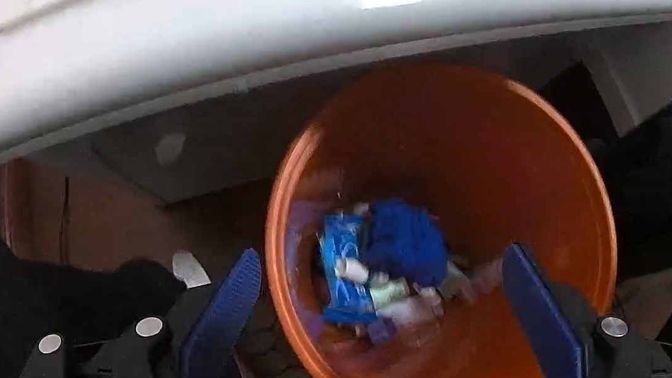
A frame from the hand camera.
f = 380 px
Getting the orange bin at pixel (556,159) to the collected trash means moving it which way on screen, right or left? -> left
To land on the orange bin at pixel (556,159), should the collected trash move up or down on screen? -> up
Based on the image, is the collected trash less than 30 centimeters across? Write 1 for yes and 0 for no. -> 1
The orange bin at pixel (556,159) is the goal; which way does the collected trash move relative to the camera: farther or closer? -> closer
